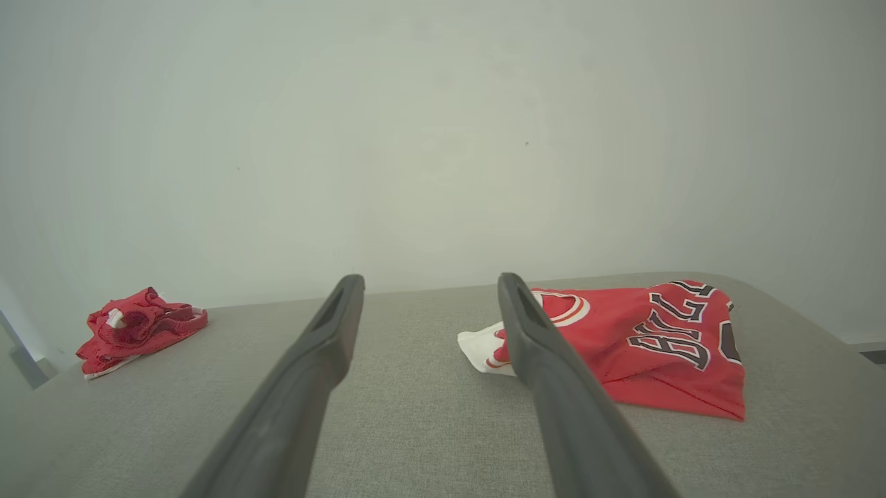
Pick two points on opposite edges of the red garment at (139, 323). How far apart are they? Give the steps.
Physical span ~ 18.2 cm
Edges: (80, 348), (187, 304)
Span in pixels = sqrt((187 - 80)**2 + (348 - 304)**2) = 116 px
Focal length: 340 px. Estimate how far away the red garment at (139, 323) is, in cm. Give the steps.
Distance = focal length * physical span / span in pixels = 340 * 18.2 / 116 = 53.3 cm
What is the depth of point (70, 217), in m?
0.767
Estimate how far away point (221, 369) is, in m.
0.415
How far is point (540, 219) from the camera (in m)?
0.607
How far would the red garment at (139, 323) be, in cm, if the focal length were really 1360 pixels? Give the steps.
Distance = focal length * physical span / span in pixels = 1360 * 18.2 / 116 = 213.4 cm
